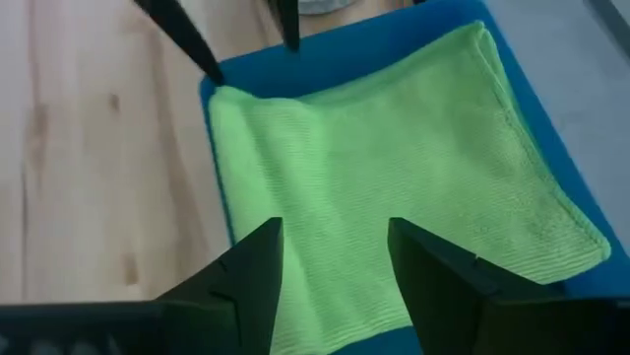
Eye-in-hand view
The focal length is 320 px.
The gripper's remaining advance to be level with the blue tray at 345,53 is 13.3 centimeters.
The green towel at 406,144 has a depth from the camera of 19.6 centimeters.
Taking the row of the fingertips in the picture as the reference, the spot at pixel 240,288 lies below it.
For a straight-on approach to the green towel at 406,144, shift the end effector 4.6 centimeters to the right and 0.6 centimeters up.
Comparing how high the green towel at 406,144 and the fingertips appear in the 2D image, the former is higher.
